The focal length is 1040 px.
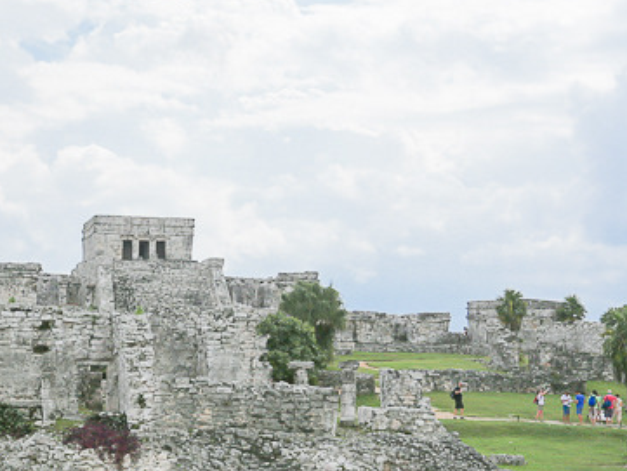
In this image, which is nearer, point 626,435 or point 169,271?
point 626,435

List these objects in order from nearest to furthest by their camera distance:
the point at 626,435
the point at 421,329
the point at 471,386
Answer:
the point at 626,435 → the point at 471,386 → the point at 421,329

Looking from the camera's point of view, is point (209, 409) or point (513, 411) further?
point (513, 411)

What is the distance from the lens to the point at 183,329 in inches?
902

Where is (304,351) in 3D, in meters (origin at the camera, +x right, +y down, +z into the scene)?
(-0.38, 4.37, 39.60)

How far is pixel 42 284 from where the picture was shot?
199ft

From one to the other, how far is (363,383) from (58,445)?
22.6 meters

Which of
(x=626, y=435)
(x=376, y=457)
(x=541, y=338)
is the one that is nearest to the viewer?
(x=376, y=457)

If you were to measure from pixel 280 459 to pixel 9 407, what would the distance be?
514 cm

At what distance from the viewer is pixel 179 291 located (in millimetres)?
57022

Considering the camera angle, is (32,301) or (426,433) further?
(32,301)

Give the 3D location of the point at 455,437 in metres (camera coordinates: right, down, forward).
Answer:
(2.32, 3.38, 18.17)

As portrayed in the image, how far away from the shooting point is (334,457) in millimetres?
16804

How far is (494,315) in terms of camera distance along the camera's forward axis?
71799 millimetres

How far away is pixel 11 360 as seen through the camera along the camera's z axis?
1908 cm

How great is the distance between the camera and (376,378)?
3987cm

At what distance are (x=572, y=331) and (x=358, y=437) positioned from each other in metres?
44.8

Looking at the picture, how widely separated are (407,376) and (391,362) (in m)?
32.4

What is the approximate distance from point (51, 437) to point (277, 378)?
63.7 ft

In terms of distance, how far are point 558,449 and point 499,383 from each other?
47.7ft

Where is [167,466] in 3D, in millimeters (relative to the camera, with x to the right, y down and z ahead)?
(-2375, 3781, 16858)

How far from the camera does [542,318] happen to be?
212 ft

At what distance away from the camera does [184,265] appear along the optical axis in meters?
59.9
